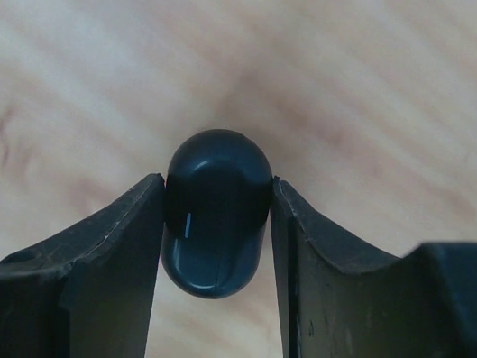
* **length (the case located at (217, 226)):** 61 mm
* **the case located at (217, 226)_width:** 36 mm
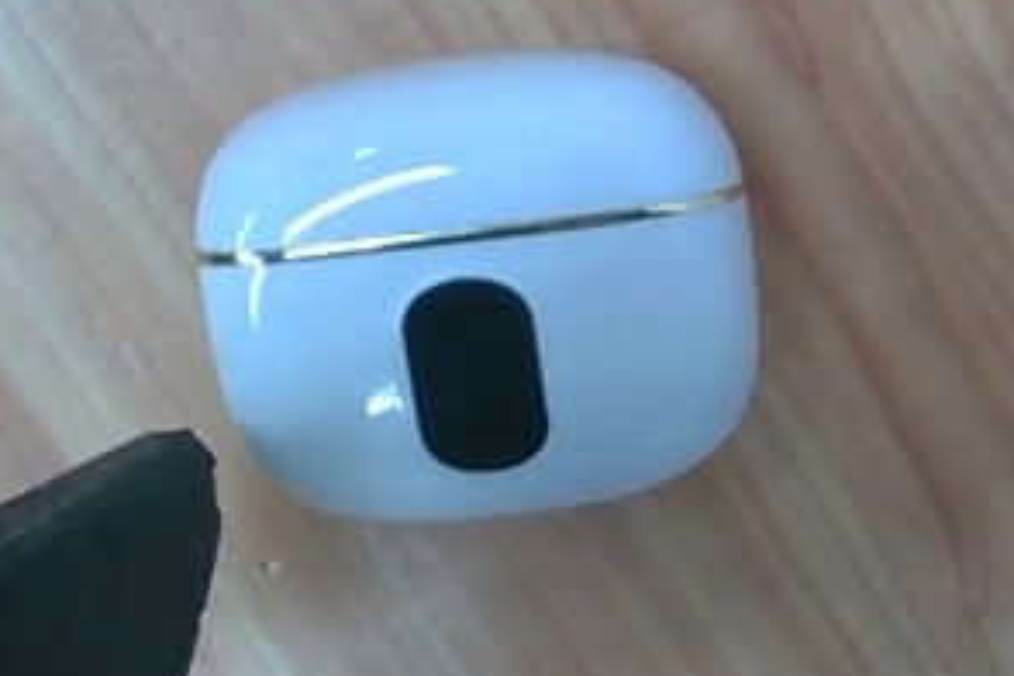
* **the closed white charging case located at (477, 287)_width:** 51 mm
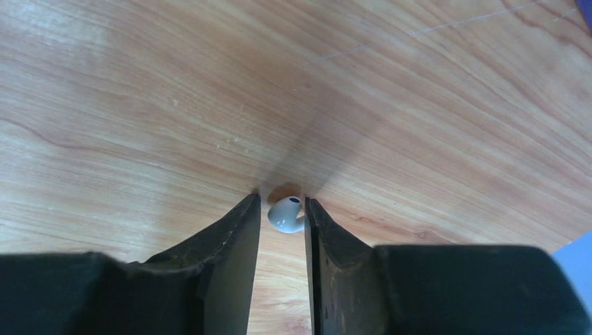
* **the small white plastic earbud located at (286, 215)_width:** 16 mm
